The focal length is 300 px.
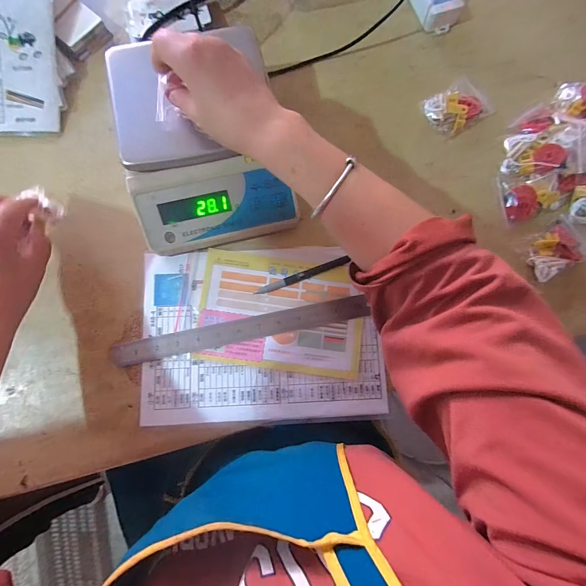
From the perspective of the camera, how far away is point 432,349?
223mm

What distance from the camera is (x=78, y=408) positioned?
359mm

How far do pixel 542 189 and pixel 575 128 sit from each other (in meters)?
0.082

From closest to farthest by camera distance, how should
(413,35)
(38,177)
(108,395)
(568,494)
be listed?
(568,494), (108,395), (38,177), (413,35)

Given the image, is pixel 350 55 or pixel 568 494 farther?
pixel 350 55

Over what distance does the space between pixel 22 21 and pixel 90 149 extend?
0.591ft

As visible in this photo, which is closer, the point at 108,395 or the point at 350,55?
the point at 108,395

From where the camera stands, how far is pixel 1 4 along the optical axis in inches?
15.59

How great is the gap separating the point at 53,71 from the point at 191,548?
0.585 m

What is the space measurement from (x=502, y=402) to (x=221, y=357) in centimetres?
28.7

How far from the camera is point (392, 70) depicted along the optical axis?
1.428 feet

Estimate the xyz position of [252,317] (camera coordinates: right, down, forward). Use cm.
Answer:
(-5.1, 3.1, 37.6)

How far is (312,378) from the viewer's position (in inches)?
14.57

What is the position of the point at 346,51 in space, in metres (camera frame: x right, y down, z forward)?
(0.079, -0.356, 0.446)

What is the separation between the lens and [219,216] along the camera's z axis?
1.197 ft

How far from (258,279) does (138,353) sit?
172mm

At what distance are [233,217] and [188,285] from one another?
0.340 feet

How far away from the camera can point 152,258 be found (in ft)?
1.268

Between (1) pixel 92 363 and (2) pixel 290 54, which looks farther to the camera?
(2) pixel 290 54

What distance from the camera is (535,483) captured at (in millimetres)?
158

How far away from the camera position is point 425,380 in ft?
0.758

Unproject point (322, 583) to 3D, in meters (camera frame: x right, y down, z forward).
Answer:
(0.019, 0.187, 0.195)

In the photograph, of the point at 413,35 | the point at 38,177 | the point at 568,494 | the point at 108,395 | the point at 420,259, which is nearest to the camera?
the point at 568,494
